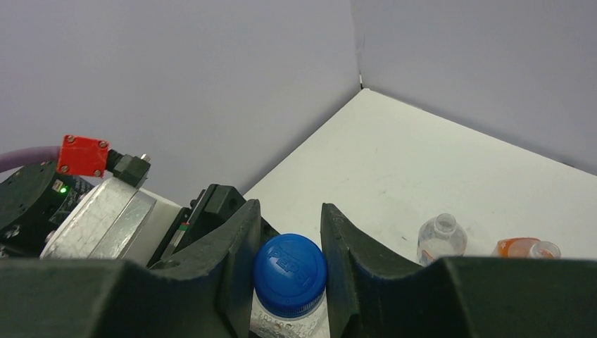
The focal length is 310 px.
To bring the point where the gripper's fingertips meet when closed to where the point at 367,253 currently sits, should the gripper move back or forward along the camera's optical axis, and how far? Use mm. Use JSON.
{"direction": "back", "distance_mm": 67}

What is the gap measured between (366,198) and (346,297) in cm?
66.6

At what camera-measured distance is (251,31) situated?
0.631 m

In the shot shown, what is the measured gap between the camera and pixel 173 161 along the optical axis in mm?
649

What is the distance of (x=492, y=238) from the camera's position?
1.958 feet

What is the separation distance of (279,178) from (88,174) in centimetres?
69.5

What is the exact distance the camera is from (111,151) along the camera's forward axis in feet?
0.471

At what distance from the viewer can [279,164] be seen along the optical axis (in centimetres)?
86.4

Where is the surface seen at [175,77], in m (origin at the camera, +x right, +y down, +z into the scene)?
(-0.226, -0.170, 0.570)

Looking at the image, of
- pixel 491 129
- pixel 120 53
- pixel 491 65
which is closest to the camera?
pixel 120 53

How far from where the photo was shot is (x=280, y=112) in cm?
79.4

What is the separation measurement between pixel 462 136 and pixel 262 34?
1.789ft

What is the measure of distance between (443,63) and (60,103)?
765 millimetres

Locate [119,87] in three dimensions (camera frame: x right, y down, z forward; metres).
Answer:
(-0.299, -0.137, 0.512)

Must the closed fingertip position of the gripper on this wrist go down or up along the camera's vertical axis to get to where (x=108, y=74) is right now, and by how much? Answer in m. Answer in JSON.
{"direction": "up", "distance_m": 0.171}

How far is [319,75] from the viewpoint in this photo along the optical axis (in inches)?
32.62

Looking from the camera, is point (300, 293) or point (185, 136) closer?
point (300, 293)

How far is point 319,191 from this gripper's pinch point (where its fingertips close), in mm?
626

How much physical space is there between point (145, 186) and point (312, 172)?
0.403m

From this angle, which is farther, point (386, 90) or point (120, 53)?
point (386, 90)

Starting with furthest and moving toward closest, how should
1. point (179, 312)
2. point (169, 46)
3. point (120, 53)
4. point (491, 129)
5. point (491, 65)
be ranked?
1. point (491, 129)
2. point (491, 65)
3. point (169, 46)
4. point (120, 53)
5. point (179, 312)

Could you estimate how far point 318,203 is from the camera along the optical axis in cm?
75.2

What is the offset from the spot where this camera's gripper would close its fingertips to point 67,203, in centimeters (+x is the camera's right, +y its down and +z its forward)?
(-13.6, 0.3, 3.3)

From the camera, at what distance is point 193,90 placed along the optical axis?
23.77 inches

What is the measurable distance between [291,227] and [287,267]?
2.023 feet

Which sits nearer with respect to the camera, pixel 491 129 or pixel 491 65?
pixel 491 65

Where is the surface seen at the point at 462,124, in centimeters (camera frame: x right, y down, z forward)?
(43.3, -11.3, 78.9)
